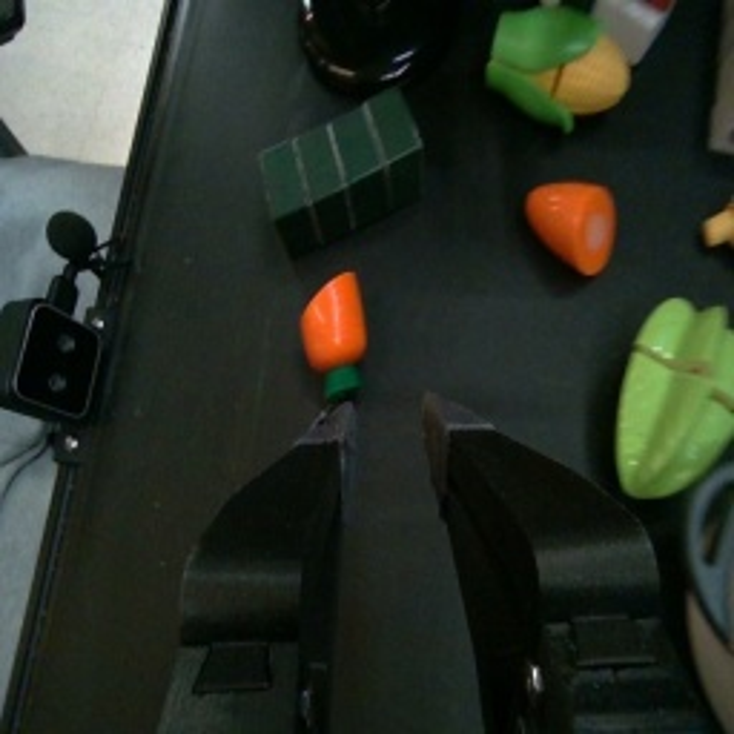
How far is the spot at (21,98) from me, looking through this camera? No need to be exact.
123 centimeters
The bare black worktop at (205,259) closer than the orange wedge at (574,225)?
no
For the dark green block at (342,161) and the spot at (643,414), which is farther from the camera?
the dark green block at (342,161)
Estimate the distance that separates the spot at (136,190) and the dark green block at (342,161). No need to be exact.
16 centimeters
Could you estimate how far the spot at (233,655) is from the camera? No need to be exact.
7 centimeters
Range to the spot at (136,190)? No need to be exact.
33 centimeters
